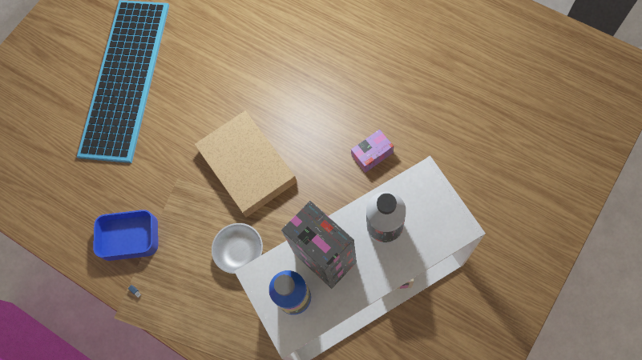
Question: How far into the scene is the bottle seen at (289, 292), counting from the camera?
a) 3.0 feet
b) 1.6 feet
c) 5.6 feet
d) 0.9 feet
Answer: a) 3.0 feet

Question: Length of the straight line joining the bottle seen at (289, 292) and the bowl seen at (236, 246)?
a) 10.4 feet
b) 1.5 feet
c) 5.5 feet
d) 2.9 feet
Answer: b) 1.5 feet

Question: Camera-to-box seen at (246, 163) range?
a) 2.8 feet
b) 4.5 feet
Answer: b) 4.5 feet

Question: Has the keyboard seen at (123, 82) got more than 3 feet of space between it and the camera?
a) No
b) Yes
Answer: b) Yes

